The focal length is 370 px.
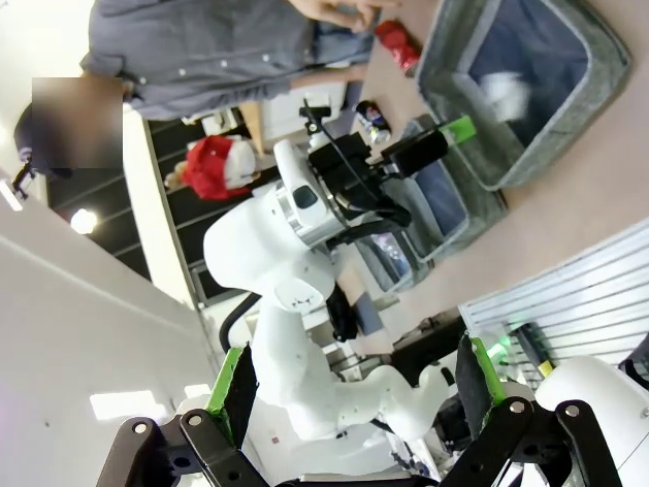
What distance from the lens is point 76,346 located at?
6.633ft

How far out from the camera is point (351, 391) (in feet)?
2.855

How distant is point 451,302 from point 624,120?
0.677m

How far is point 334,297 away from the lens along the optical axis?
2.653 meters

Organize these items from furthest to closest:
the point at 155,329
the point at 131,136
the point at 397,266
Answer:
the point at 131,136 > the point at 155,329 > the point at 397,266

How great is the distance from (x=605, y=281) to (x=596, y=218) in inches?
9.94

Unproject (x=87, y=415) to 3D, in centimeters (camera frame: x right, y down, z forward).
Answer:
(-141.0, 100.9, 176.8)

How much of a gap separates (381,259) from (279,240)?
32.09 inches

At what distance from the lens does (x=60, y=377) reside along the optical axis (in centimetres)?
168.7

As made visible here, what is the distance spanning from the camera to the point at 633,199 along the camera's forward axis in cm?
34.4

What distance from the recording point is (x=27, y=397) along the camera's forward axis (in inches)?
51.42

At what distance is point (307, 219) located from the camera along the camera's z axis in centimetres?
40.0

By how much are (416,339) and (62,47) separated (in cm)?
454.1

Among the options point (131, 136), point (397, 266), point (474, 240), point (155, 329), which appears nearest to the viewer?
point (474, 240)

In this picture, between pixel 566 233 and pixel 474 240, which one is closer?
pixel 566 233

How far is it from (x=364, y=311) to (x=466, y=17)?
2027 mm

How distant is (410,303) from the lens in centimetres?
120.5

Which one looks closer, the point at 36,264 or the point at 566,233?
the point at 566,233

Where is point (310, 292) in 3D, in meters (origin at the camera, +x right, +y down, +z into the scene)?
(-0.018, 0.062, 0.474)

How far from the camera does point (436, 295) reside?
0.991 metres

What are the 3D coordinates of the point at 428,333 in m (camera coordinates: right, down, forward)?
(0.624, 0.538, 2.166)

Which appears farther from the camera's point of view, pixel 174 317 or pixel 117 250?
pixel 117 250

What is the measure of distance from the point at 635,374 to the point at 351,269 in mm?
1933
